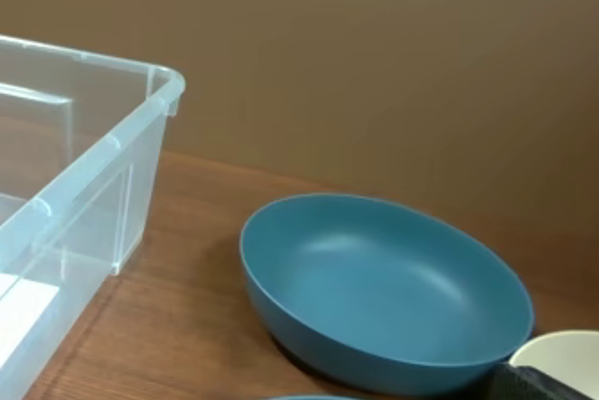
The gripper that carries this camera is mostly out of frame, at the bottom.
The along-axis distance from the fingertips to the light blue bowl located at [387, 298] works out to 11.9 in.
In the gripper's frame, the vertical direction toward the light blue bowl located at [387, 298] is down.
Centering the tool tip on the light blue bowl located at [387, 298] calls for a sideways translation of 4.9 in right.
